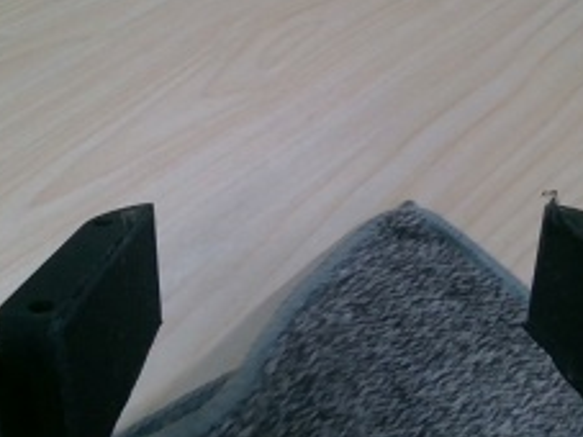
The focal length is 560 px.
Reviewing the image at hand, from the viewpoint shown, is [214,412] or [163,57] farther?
[163,57]

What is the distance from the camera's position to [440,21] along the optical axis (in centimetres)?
24.1

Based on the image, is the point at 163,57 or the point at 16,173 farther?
the point at 163,57

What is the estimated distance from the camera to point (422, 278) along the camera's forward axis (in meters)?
0.18

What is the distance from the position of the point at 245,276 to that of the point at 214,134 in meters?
0.06

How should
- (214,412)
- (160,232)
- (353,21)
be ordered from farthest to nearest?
(353,21) → (160,232) → (214,412)

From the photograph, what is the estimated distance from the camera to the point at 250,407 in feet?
0.54

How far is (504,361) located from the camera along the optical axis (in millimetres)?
174

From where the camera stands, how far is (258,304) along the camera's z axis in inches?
7.11

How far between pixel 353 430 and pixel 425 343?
0.04 meters

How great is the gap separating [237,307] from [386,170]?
0.07 m

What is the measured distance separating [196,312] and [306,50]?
0.12 meters

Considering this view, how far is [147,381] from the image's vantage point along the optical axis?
16.8 centimetres

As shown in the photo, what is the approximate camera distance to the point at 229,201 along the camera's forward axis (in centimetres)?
19.6

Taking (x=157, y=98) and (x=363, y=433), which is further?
(x=157, y=98)

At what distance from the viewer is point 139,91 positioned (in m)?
0.21

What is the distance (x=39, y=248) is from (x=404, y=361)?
0.12m

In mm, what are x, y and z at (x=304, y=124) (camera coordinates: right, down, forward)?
(5, -36, 212)

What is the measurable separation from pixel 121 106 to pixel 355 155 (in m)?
0.09

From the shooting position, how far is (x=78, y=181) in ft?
0.64

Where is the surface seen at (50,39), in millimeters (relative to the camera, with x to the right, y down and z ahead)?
(-97, -71, 223)

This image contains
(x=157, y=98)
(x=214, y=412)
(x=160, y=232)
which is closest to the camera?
(x=214, y=412)

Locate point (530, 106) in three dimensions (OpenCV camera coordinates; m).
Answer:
(0.097, -0.045, 0.223)
